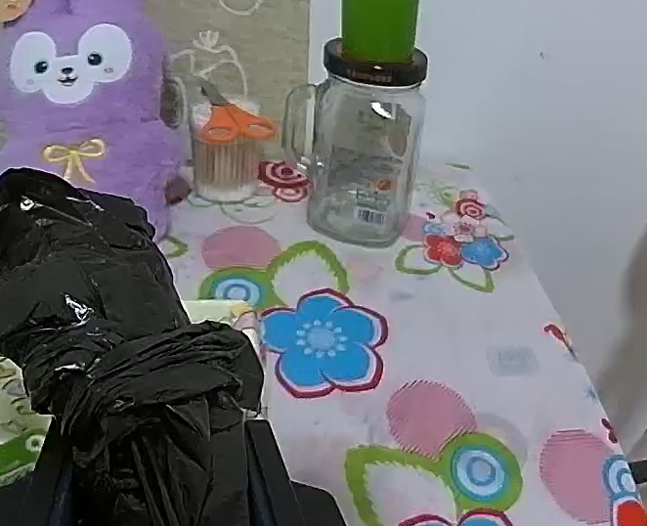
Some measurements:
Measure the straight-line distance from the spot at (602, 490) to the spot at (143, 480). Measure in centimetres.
29.9
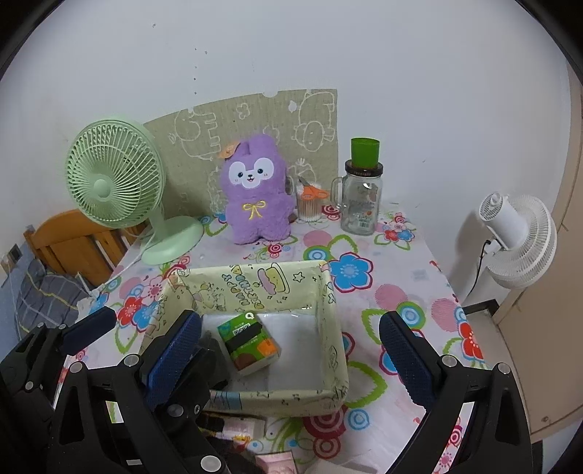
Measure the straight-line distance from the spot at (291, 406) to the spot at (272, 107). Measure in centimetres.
49.9
